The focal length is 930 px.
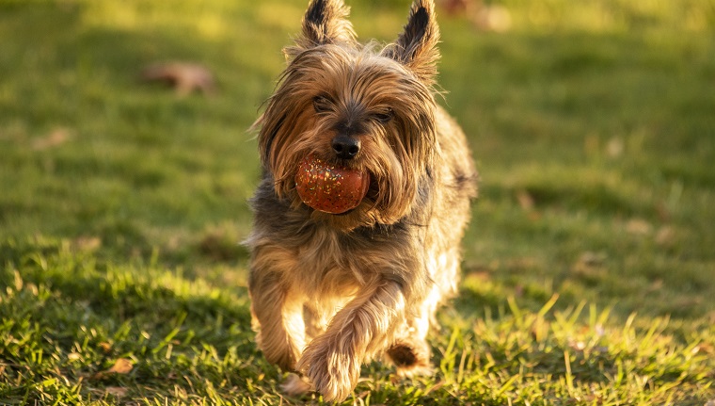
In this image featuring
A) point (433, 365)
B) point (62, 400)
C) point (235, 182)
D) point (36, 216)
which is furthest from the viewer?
point (235, 182)

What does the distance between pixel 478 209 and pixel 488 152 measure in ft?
5.70

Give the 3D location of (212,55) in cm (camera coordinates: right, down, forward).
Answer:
(-171, -174, 1093)

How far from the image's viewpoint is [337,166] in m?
3.82

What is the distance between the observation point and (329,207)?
392 centimetres

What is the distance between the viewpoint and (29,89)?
30.8 feet

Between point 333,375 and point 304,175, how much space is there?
844mm

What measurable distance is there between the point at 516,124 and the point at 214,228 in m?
4.65

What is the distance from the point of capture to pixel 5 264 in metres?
5.70

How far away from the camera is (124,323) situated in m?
4.94

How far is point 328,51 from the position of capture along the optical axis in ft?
13.3

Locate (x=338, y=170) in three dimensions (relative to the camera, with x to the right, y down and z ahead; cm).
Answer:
(-8, -14, 382)

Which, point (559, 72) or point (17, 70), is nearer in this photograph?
point (17, 70)

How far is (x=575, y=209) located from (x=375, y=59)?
16.5 feet

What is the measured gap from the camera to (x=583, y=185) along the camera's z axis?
8773 millimetres

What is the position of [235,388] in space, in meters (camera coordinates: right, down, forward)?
(-0.58, 0.89, 4.43)

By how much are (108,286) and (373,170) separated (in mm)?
2246

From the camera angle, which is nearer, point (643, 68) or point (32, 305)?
point (32, 305)

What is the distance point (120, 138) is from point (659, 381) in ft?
19.4

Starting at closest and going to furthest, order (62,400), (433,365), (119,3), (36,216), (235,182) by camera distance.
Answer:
1. (62,400)
2. (433,365)
3. (36,216)
4. (235,182)
5. (119,3)

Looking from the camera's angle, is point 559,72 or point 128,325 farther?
point 559,72

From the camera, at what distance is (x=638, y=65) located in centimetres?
1164

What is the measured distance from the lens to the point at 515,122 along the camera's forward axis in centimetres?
1059
